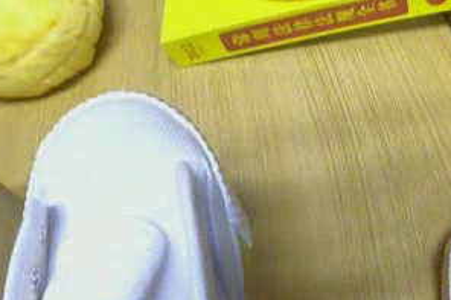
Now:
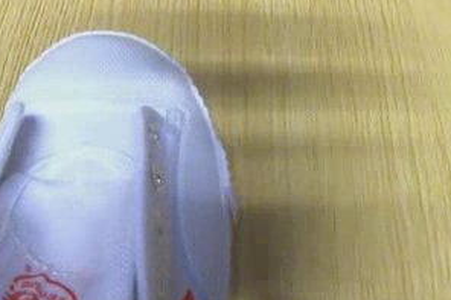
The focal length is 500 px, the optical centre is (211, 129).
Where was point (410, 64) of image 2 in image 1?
out of view
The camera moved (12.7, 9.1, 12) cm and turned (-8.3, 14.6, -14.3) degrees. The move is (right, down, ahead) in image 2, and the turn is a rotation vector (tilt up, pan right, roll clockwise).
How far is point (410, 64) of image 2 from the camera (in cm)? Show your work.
Same point in image 1: out of view, so can't triangulate
Estimated depth ≈ 23.6 cm
